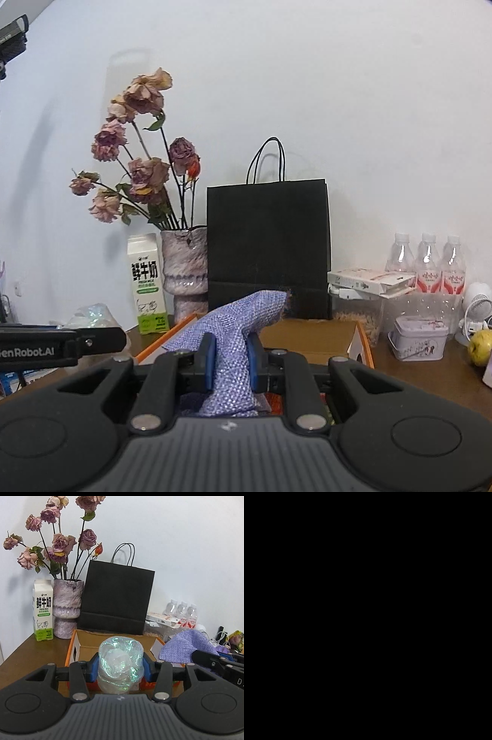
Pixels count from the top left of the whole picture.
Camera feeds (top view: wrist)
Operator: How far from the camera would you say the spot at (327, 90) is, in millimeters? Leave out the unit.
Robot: 564
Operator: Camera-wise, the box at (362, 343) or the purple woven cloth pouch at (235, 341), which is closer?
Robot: purple woven cloth pouch
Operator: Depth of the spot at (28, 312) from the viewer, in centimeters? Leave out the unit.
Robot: 120.1
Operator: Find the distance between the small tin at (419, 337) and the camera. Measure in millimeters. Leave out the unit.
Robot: 425
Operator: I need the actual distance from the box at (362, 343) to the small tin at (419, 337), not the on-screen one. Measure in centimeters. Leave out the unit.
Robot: 13.3
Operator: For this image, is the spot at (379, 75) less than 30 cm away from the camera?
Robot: No.
